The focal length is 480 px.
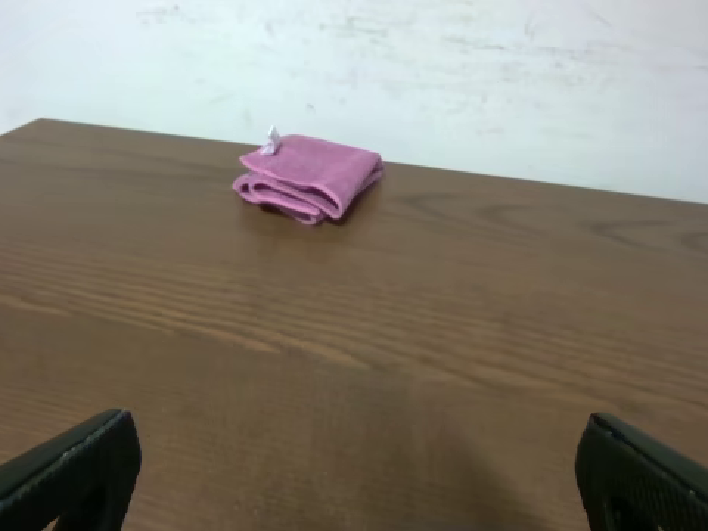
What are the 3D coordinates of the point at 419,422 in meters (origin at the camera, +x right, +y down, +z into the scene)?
(0.040, 0.095, 0.289)

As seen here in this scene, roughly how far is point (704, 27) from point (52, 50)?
0.820 meters

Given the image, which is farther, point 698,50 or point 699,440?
point 698,50

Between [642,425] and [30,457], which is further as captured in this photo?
[642,425]

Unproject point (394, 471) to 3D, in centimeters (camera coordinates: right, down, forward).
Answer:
(2.2, 11.3, 26.2)

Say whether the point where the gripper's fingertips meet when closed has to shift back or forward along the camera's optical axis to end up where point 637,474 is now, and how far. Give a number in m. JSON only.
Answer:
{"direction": "back", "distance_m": 0.020}

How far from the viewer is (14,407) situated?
28.1cm

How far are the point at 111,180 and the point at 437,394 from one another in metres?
0.430

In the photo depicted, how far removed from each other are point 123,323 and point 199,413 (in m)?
0.107

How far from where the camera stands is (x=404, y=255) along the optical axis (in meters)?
0.440

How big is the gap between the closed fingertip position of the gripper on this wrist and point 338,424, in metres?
0.199

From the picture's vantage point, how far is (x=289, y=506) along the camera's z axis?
0.794 feet

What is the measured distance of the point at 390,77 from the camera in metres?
0.595

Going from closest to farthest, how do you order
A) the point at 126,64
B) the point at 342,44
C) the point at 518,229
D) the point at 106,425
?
1. the point at 106,425
2. the point at 518,229
3. the point at 342,44
4. the point at 126,64

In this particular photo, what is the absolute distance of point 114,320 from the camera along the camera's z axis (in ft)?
1.141

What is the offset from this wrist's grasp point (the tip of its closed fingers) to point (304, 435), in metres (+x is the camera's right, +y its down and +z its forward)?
(-0.028, 0.065, 0.182)

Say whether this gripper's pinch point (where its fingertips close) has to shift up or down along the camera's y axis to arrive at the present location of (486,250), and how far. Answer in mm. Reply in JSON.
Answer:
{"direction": "up", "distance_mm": 49}

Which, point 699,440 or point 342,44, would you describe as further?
point 342,44

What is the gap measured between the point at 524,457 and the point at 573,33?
473 millimetres

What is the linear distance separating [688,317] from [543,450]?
0.206 m

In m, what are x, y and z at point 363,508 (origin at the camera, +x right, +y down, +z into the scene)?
(0.005, 0.124, 0.244)

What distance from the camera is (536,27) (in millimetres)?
534

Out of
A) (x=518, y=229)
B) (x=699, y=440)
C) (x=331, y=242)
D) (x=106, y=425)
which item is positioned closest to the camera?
(x=106, y=425)

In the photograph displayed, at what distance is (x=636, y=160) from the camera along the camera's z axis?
582mm

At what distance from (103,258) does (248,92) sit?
13.13 inches

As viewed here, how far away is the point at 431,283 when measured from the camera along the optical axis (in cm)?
40.5

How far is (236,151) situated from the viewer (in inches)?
24.27
